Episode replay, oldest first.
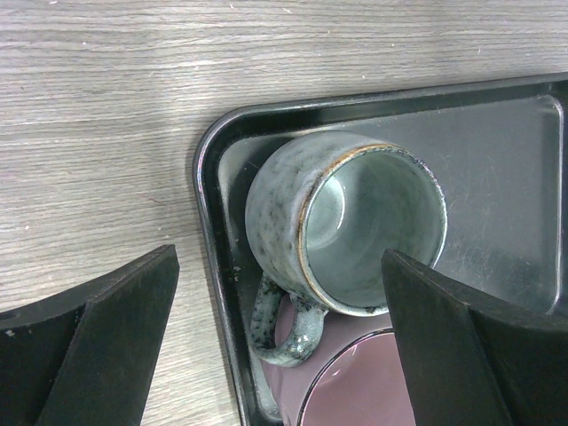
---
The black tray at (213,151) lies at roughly 20.0 cm from the camera.
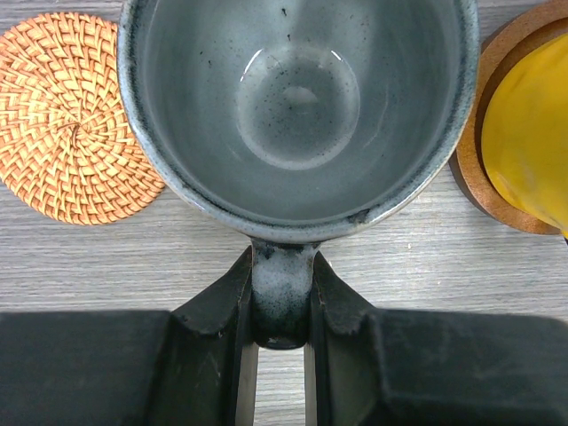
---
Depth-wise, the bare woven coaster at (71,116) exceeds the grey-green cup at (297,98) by 2.8 cm.
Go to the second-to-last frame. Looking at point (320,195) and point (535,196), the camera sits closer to point (320,195).
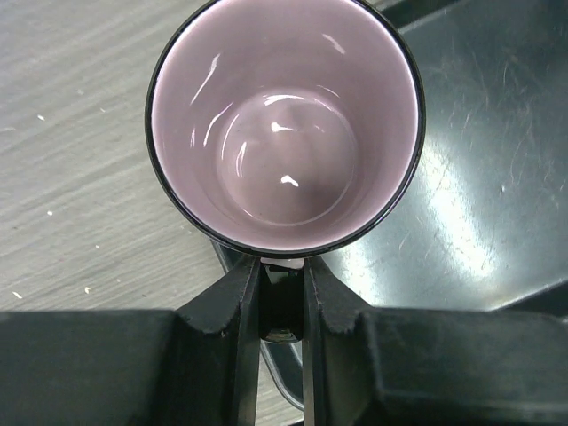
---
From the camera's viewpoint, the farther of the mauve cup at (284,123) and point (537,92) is point (537,92).
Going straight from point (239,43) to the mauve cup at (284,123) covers 3.8 cm.
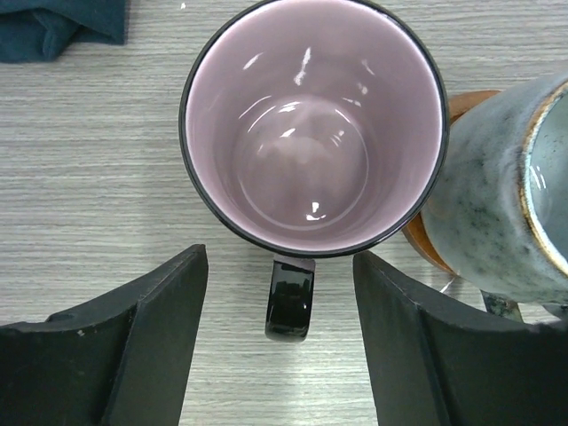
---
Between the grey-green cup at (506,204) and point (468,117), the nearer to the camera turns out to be the grey-green cup at (506,204).
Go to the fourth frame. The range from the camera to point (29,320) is 20.1 cm.
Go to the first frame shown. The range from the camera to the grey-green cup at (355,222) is 23.0 cm.
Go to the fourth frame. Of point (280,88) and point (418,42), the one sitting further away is point (280,88).
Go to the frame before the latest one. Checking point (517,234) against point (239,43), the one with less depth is point (239,43).
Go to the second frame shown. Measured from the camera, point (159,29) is 9.7 cm away.
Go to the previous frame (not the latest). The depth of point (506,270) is 24.4 cm.
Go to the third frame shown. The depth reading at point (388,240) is 24.8 cm.
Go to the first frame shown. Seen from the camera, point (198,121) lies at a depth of 20.6 cm.
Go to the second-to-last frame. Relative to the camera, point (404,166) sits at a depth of 10.9 cm.
